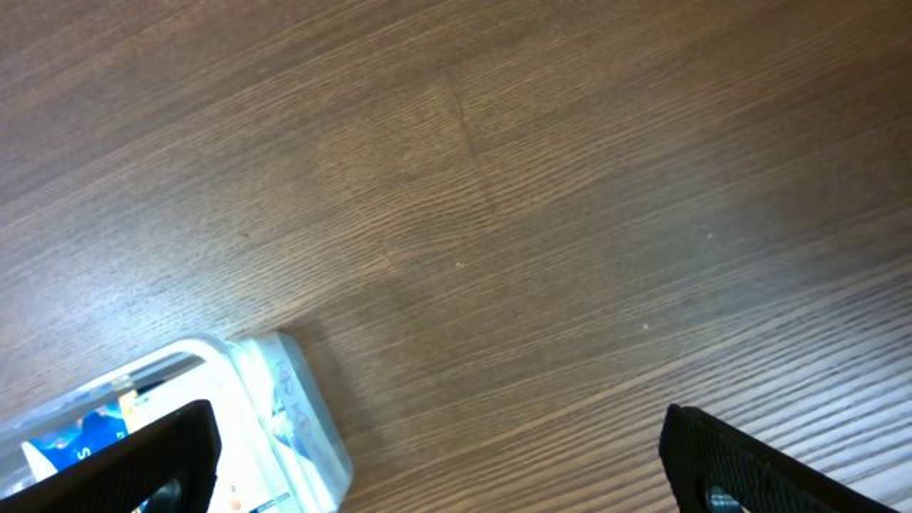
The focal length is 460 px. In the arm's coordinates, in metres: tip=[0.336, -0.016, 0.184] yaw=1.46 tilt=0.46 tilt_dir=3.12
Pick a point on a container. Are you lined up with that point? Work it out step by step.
Container: at (282, 470)
Going straight down, the gripper lands at: (466, 319)
Offset right in the image ≈ -0.099 m
Offset up in the image ≈ -0.079 m
Image right, in the arm's axes = (cos(yaw), sin(yaw)) = (cos(1.46), sin(1.46)) = (0.111, 0.994)
Image up, in the arm's axes = (-sin(yaw), cos(yaw)) = (-0.994, 0.111)
Move = offset right × image right + offset up × image up = -0.099 × (0.111, 0.994) + (-0.079) × (-0.994, 0.111) = (0.068, -0.107) m
Goal = tip + move = (0.336, -0.016) + (0.068, -0.107) = (0.404, -0.123) m
Length of the move = √(0.068² + (-0.107)²) = 0.127 m
Lined up (within 0.02 m)? 0.127 ≥ 0.02, so no
